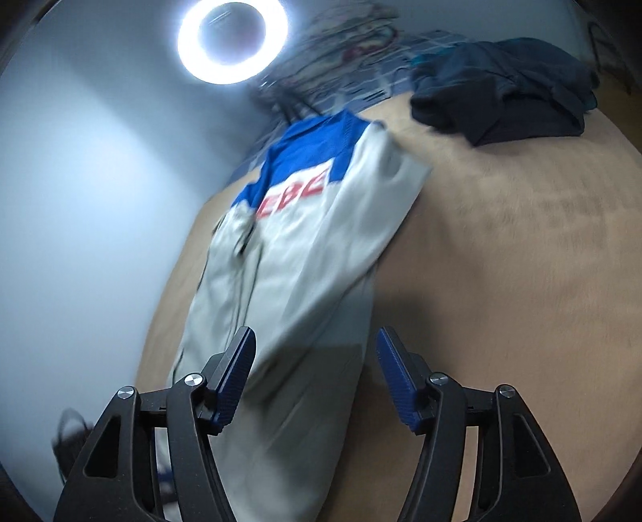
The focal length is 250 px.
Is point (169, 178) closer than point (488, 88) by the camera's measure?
No

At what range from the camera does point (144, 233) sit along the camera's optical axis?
0.533 m

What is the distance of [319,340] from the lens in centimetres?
19.9

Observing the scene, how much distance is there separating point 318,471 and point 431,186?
283 mm

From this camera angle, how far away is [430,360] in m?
0.151

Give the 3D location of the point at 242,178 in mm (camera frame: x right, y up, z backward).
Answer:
(-211, 247, -634)

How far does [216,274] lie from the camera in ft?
1.061

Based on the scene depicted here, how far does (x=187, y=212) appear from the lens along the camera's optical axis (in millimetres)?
657

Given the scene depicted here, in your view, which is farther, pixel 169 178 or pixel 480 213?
pixel 169 178

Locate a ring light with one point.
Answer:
(232, 36)

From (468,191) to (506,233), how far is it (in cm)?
6.2

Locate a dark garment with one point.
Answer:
[501, 100]

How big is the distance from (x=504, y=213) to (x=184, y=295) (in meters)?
0.528

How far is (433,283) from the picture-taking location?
7.10 inches

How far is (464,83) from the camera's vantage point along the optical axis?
0.180m

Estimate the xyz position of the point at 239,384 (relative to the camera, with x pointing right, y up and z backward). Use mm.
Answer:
(-30, -45, -84)

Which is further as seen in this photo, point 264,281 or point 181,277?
point 181,277

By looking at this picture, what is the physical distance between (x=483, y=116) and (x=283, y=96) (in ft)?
1.442

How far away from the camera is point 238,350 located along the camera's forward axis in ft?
0.303
